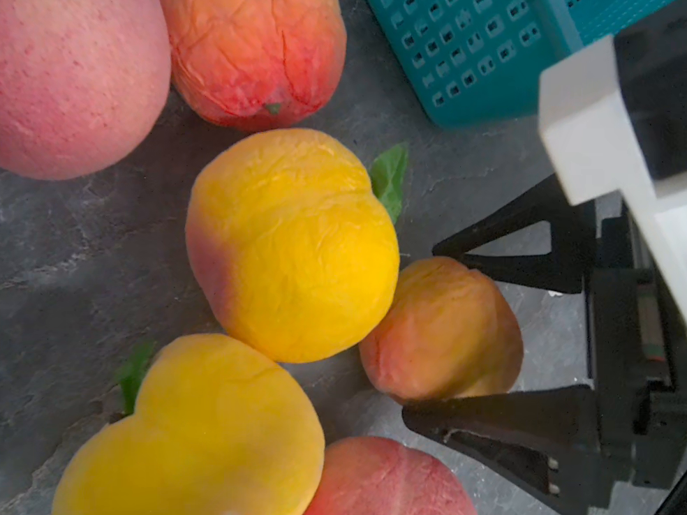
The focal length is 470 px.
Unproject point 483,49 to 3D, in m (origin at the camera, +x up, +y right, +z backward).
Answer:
(0.086, 0.063, -0.219)

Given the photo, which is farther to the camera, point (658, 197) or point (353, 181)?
point (353, 181)

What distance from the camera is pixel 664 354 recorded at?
0.144 meters

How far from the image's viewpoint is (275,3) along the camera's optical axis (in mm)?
164

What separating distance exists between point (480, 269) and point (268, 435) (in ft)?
0.516

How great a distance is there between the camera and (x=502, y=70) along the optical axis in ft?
0.714

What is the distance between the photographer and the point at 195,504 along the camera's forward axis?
0.374ft

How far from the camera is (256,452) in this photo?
125 mm

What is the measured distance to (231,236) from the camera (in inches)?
5.82

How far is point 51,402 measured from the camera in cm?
16.1

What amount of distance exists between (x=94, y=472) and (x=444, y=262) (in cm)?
15.3

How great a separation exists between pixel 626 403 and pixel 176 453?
13.2 cm

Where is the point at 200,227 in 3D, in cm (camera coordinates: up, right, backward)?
(0.8, -4.7, -15.6)

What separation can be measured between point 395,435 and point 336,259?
4.88 inches

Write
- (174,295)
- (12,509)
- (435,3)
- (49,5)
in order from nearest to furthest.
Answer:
(49,5) < (12,509) < (174,295) < (435,3)

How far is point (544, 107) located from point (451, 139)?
165 millimetres

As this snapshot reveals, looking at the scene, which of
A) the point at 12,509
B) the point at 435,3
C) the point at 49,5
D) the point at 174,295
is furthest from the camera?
the point at 435,3

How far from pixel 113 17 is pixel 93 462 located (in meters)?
0.109

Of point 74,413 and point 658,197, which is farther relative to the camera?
point 74,413

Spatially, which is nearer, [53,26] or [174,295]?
[53,26]

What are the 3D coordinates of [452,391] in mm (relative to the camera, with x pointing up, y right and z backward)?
(-51, 44, -185)

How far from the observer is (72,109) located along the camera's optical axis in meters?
0.131

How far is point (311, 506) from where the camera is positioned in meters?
0.151
